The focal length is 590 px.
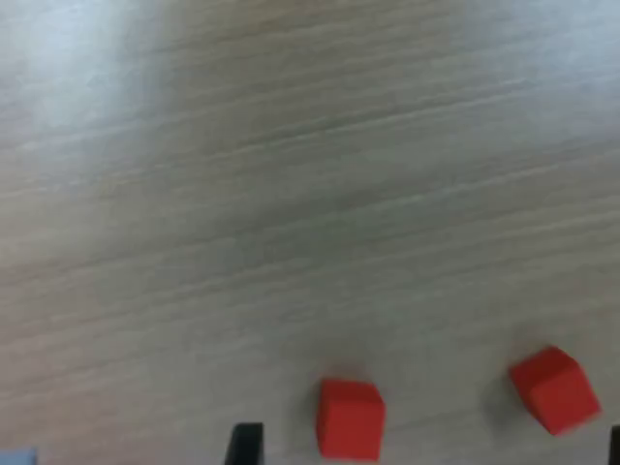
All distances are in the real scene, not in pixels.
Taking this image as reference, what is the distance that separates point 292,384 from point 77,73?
0.547ft

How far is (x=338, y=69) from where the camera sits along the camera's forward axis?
263 millimetres

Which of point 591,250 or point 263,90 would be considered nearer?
point 263,90

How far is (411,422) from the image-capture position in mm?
284

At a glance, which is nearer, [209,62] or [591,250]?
[209,62]

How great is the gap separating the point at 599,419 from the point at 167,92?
10.07 inches

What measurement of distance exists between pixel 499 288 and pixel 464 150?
6.7 centimetres

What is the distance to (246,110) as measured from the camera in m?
0.261

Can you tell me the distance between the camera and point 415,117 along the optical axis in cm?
26.8

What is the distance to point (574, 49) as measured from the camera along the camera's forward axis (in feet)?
0.888

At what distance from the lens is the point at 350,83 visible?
0.866 feet

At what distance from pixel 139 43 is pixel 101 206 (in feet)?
0.237

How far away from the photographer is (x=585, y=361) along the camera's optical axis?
0.288 metres

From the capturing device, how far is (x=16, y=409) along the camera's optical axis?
10.52 inches

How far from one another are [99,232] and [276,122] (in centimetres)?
9.2

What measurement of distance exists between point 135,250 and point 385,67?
0.452 ft

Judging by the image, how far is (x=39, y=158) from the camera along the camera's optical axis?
0.840 feet

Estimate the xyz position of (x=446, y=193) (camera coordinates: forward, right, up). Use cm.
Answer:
(27.3, 6.3, 1.9)

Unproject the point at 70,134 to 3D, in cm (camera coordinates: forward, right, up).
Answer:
(25.6, -10.2, 4.3)

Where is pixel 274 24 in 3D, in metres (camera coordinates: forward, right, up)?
(0.258, -0.015, 0.091)
